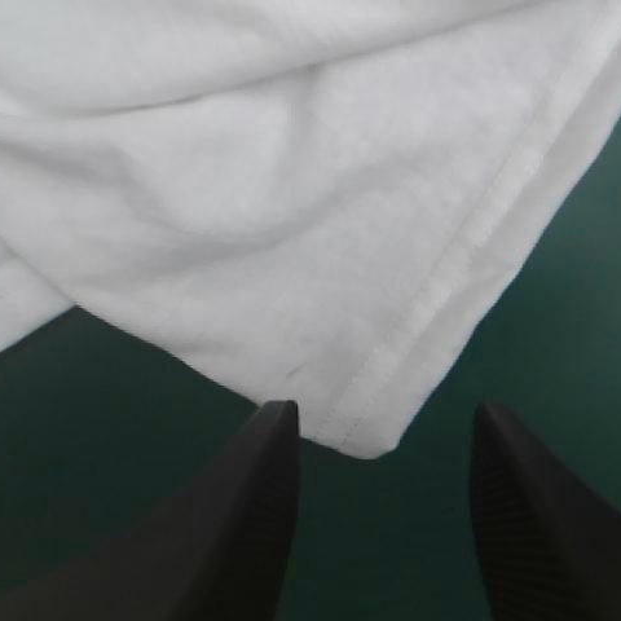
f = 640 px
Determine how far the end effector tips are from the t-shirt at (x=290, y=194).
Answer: 8.3 centimeters
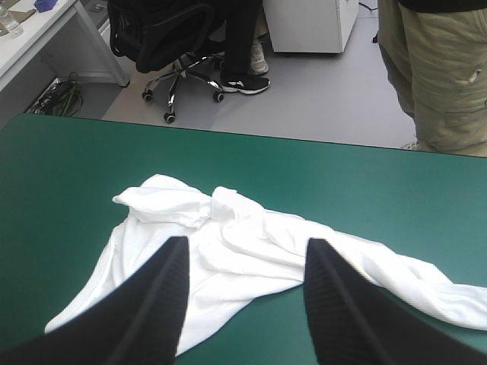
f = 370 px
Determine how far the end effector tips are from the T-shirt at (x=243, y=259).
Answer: 42.5 centimeters
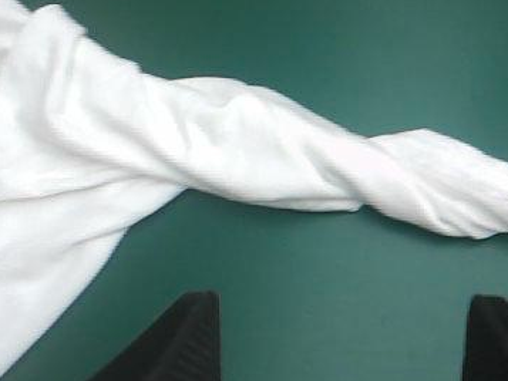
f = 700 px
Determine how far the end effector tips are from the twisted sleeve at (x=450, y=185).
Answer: 31.2 centimeters
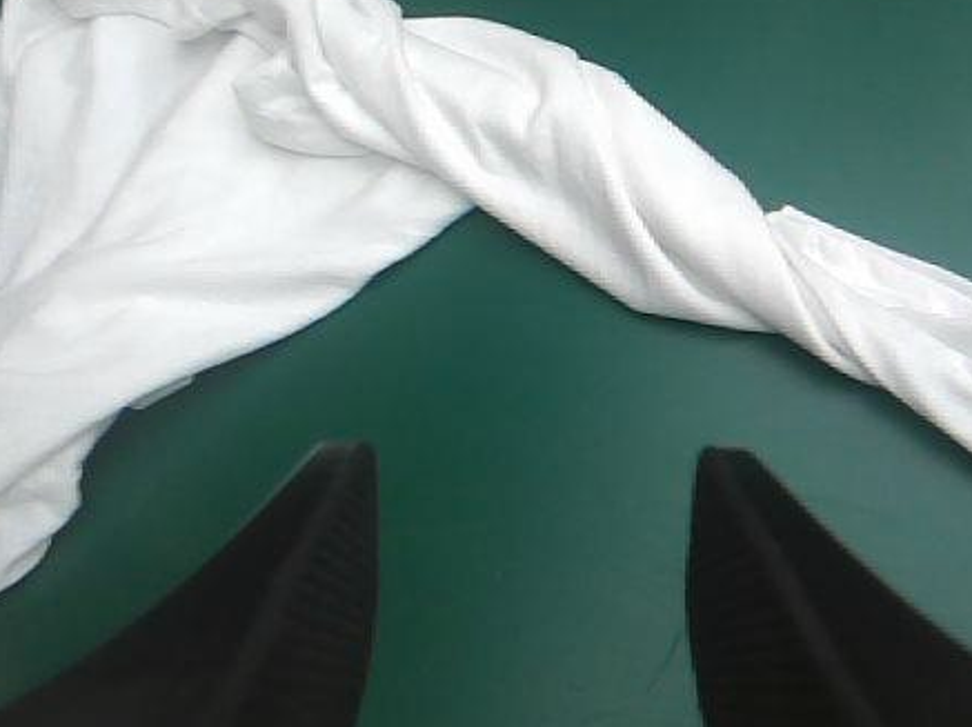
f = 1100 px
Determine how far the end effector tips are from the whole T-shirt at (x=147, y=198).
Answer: 41.6 centimeters
